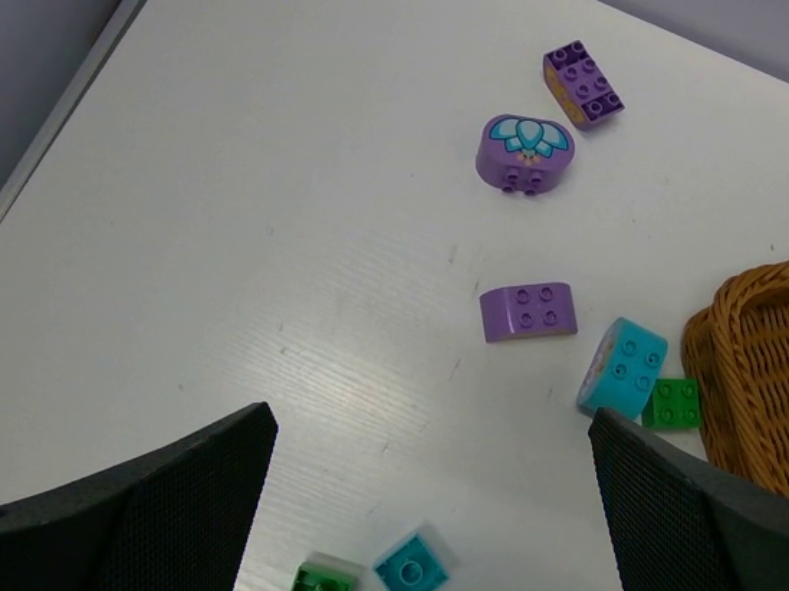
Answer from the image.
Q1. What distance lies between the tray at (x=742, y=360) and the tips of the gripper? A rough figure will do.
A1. Roughly 24 cm

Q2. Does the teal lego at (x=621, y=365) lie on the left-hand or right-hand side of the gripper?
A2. Right

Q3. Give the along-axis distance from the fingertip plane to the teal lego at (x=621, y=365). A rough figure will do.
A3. Roughly 13 cm

